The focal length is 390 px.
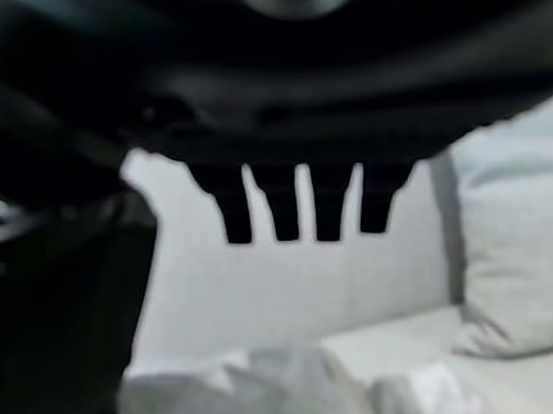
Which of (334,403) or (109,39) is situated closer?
(109,39)

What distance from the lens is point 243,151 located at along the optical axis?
2.72 inches

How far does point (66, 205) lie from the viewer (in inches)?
2.38

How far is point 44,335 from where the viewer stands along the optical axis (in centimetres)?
6.2

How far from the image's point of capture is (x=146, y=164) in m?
0.412

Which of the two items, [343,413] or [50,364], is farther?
[343,413]

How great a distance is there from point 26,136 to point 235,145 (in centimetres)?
3.0

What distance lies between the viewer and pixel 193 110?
60mm

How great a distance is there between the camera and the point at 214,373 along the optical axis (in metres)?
0.138

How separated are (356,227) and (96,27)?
370 millimetres

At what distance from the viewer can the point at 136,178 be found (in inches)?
16.20

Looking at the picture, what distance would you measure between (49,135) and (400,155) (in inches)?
2.24

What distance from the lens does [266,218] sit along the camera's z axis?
1.325 feet

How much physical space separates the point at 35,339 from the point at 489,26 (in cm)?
7.4

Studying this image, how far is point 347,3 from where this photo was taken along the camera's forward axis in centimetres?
4.6

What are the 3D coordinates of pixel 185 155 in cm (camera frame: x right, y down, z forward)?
(-1.5, -0.9, 7.1)

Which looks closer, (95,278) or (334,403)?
(95,278)

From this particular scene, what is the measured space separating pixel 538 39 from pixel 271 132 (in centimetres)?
3.7

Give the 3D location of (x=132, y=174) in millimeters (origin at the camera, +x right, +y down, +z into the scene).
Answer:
(-141, -30, 412)

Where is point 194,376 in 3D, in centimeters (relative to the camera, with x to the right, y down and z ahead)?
(-2.9, 6.0, 13.4)
